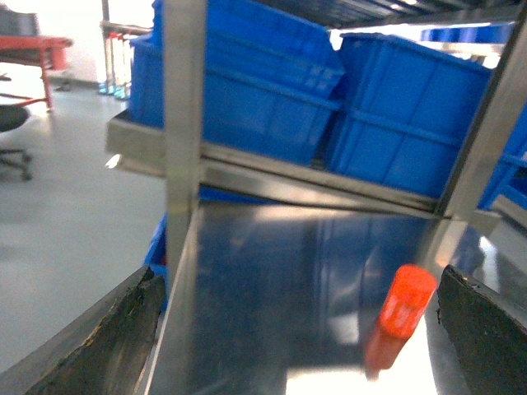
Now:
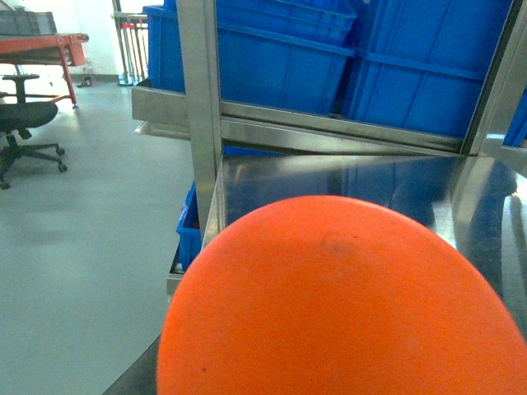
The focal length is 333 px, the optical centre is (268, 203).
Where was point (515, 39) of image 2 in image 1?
[490, 116]
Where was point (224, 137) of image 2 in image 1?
[201, 180]
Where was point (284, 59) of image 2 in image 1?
[269, 106]
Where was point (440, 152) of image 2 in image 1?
[416, 211]
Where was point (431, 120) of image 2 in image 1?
[408, 178]
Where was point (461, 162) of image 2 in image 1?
[435, 225]
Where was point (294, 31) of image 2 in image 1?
[282, 80]
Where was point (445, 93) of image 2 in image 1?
[423, 154]
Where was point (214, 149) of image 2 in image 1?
[190, 192]
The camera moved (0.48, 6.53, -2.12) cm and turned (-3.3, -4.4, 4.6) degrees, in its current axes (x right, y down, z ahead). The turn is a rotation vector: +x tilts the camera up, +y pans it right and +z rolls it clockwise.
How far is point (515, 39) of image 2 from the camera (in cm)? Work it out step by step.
Match in image 1: (490, 116)
Lens distortion: small
Without the rotation = (490, 116) rotated by (3.3, 4.4, -4.6) degrees = (525, 69)
Parallax in y = 69 - 39 = 30 px
Pixels from centre = 69 - 203 = -134 px
Depth = (focal length * move down - pixels from centre * move ahead) / parallax = (333 * 6.53 - (-134) * (-2.12)) / 30 = (2174.49 - 284.08) / 30 = 1890.41 / 30 = 63.0 cm
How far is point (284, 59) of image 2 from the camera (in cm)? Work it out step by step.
Match in image 1: (269, 106)
Lens distortion: small
Without the rotation = (269, 106) rotated by (3.3, 4.4, -4.6) degrees = (286, 84)
Parallax in y = 84 - 59 = 25 px
Pixels from centre = 84 - 203 = -119 px
Depth = (focal length * move down - pixels from centre * move ahead) / parallax = (333 * 6.53 - (-119) * (-2.12)) / 25 = (2174.49 - 252.28) / 25 = 1922.21 / 25 = 76.9 cm
